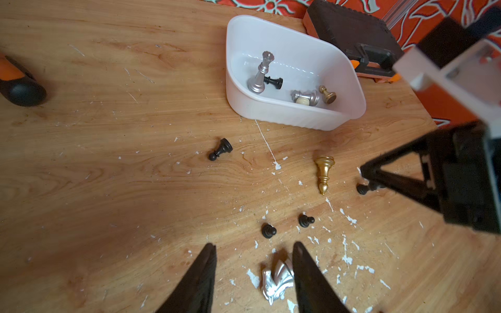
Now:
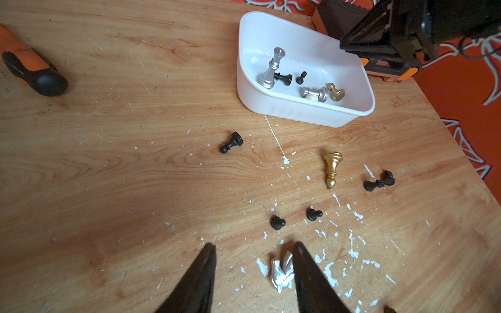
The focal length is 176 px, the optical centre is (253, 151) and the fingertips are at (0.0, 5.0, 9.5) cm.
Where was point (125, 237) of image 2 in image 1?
[108, 253]
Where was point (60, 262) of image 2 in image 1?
[36, 283]
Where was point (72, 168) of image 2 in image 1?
[51, 181]
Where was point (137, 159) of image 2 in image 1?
[121, 170]
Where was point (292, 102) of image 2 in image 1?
[282, 107]
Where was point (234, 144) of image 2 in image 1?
[223, 151]
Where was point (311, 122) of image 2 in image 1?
[302, 126]
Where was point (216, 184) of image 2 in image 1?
[204, 193]
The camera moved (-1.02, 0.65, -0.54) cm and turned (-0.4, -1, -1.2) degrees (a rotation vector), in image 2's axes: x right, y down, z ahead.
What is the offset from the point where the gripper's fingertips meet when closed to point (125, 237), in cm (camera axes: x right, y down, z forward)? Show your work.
Match in image 1: (108, 253)
Lens distortion: small, but non-square pixels can throw off triangulation
Depth by eye ≈ 17.9 cm
Right of the camera ≈ -13.0 cm
Down from the camera ≈ 8.2 cm
From the fingertips = (right, down, depth) − fingertips = (-13.0, 8.2, 17.9) − (0.0, 5.0, 9.5) = (-13.0, 3.2, 8.4) cm
Between the fingers? no
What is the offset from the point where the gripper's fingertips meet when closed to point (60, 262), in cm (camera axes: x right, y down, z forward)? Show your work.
Match in image 1: (36, 283)
Lens distortion: small
With the camera's turn undone = (36, 283) rotated by (0.4, 1, 1.2) degrees = (42, 274)
Shift in x = 42 − 60 = -18 px
Pixels from centre = 42 − 253 = -211 px
Depth = (focal length × move right − pixels from centre × move ahead) ÷ shift = (176 × (-1.02) − (-211) × (-0.54)) ÷ (-18) = (-179.52 − 113.94) ÷ (-18) = -293.46 ÷ (-18) = 16.3 cm
Right of the camera ≈ -17.9 cm
Down from the camera ≈ 9.7 cm
From the fingertips = (right, down, depth) − fingertips = (-17.9, 9.7, 16.3) − (0.0, 5.0, 9.5) = (-17.9, 4.7, 6.8) cm
Between the fingers? no
